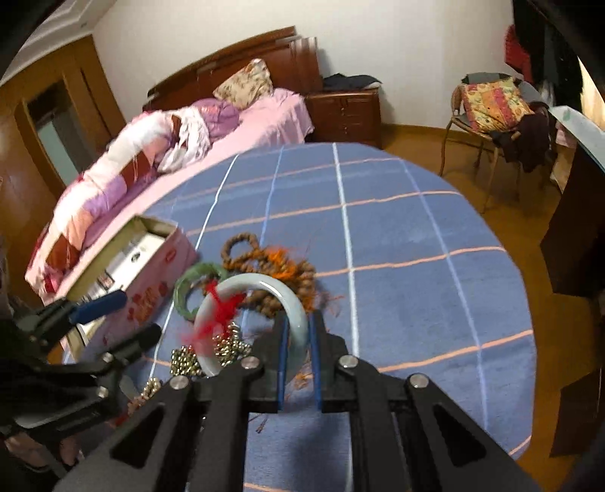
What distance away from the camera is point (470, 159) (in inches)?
48.16

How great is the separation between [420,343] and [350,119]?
1.659 m

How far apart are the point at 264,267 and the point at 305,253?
4.2 cm

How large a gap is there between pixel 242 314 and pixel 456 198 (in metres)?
0.260

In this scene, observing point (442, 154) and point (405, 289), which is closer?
point (405, 289)

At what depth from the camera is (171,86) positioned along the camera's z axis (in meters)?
1.607

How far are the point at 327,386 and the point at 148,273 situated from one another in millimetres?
213

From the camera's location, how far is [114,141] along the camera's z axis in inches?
29.02

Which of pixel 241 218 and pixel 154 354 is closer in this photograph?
pixel 154 354

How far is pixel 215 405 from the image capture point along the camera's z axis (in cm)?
5.4

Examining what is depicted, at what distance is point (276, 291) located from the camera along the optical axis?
0.399 feet

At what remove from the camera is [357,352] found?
15.1 centimetres

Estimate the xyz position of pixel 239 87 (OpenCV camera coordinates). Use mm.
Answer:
(-403, -1253, 1331)

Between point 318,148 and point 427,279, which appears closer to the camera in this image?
point 427,279

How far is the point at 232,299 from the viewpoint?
137mm

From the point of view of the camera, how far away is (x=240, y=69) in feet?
4.468

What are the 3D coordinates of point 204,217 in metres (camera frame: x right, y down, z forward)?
(-0.129, -0.060, 0.311)

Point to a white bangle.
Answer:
[261,282]
